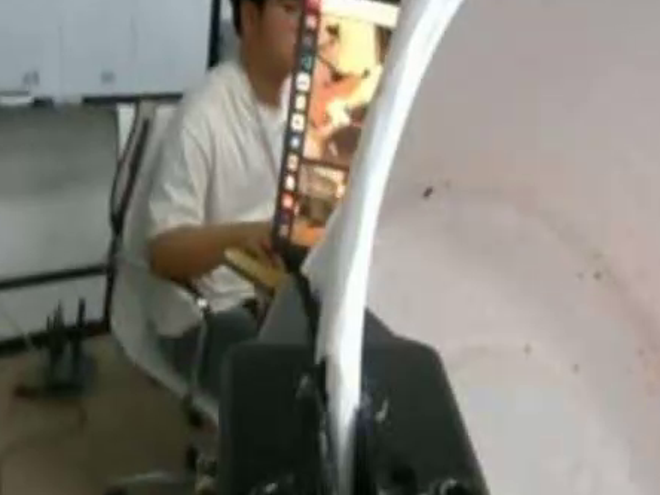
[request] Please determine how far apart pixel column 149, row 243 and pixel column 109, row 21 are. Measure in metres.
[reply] Roughly 1.30 meters in a straight line.
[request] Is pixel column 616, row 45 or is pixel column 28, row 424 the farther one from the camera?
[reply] Pixel column 28, row 424 is further.
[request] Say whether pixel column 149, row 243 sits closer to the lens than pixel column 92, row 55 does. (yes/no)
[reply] Yes
